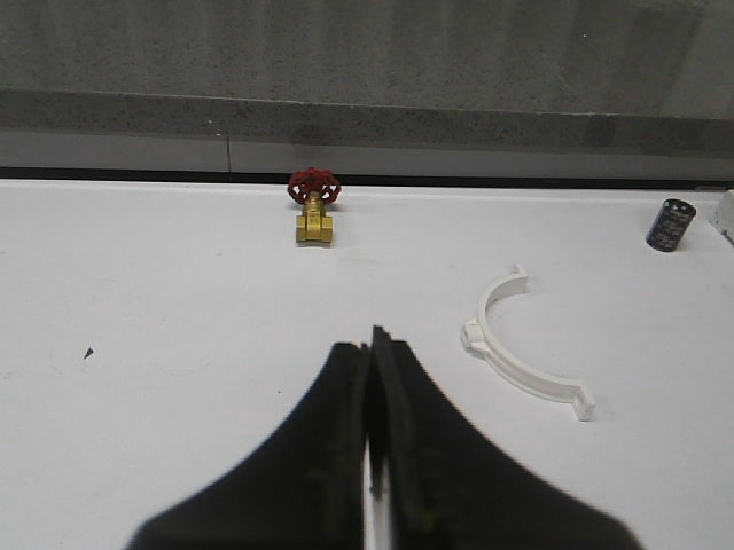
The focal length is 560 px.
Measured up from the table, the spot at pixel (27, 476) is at 0 cm.
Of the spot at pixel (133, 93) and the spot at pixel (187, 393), the spot at pixel (133, 93) is higher.
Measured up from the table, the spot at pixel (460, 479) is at 27 cm.
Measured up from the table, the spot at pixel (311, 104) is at 9 cm.
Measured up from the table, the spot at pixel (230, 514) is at 27 cm.
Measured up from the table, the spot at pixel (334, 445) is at 26 cm.
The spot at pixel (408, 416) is 26 cm above the table.
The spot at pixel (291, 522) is 27 cm above the table.
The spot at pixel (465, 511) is 27 cm above the table.
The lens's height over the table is 33 cm.
